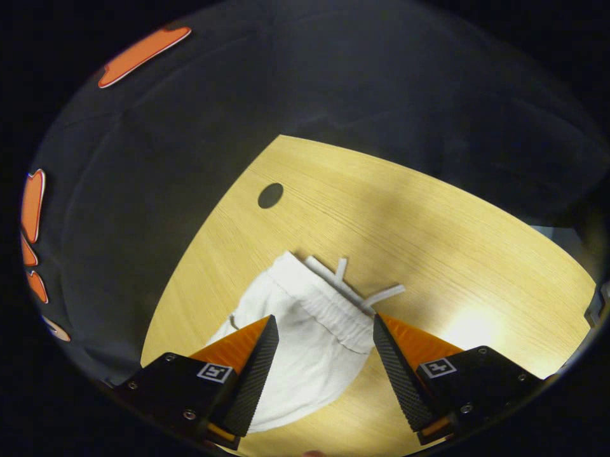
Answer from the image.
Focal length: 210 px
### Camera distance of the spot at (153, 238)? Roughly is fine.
The distance between the lens and the spot at (153, 238) is 32 cm.

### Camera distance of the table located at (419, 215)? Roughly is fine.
The table located at (419, 215) is at a depth of 19 cm.

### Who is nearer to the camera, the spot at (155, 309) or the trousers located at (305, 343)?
Of the spot at (155, 309) and the trousers located at (305, 343), the lower depth value goes to the trousers located at (305, 343).

